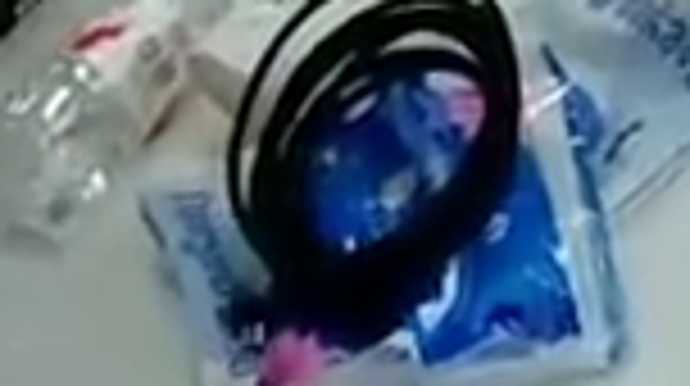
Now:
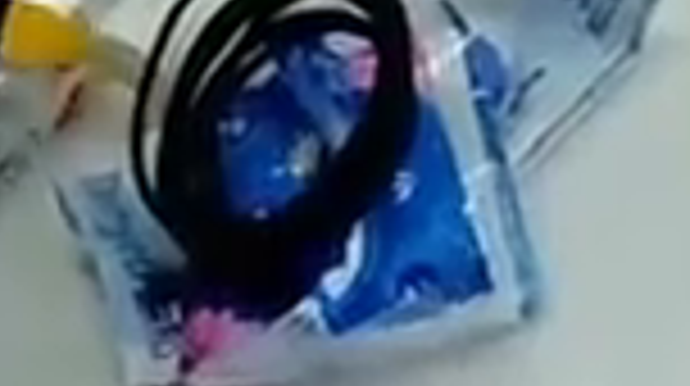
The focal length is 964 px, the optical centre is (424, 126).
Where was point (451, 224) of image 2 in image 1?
[542, 267]
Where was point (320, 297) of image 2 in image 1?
[414, 328]
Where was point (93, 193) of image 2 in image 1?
[180, 208]
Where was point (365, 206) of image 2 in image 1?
[460, 243]
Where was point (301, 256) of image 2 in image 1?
[396, 288]
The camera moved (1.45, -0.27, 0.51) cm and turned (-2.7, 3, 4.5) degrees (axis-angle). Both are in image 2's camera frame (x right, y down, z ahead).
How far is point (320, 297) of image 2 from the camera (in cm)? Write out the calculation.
In image 1: (414, 328)
Lens distortion: small
Without the rotation = (414, 328) rotated by (2.7, -3, -4.5) degrees = (378, 283)
Shift in x = 378 - 320 = 58 px
Pixels from centre = 378 - 424 = -46 px
Depth = (focal length * move right - pixels from centre * move ahead) / shift = (964 * 1.45 - (-46) * 0.51) / 58 = (1397.8 - (-23.46)) / 58 = 1421.26 / 58 = 24.5 cm
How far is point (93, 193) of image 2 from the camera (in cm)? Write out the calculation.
In image 1: (180, 208)
Lens distortion: too large to triangulate
Depth ≈ 33.2 cm
